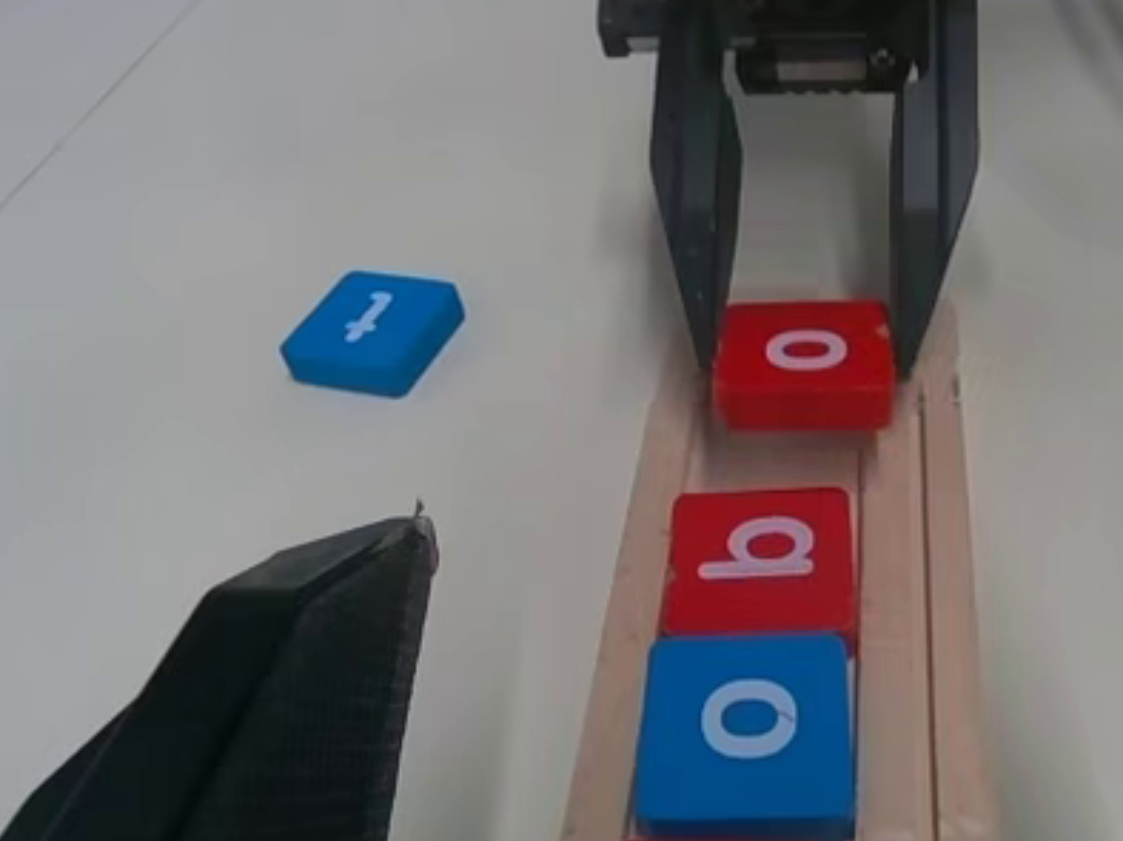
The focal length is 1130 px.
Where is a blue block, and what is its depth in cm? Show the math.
Location: (748, 716)
Endpoints: (639, 736), (850, 736)
Apparent size = 850 - 639 = 211 px
Physical size ~ 2.7 cm
Depth = focal length * physical size / apparent size = 1130 * 2.7 / 211 = 14.5 cm
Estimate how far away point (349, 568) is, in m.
0.087
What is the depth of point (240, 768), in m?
0.066
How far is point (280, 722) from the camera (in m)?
0.070
